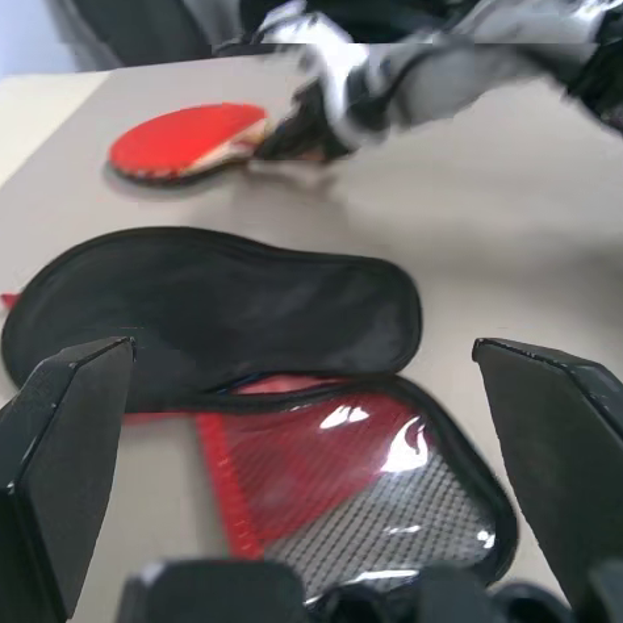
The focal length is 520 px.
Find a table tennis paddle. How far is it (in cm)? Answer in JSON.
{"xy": [180, 146], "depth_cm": 56.5}
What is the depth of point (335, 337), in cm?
32.1
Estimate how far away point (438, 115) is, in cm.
34.3
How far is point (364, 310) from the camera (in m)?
0.336
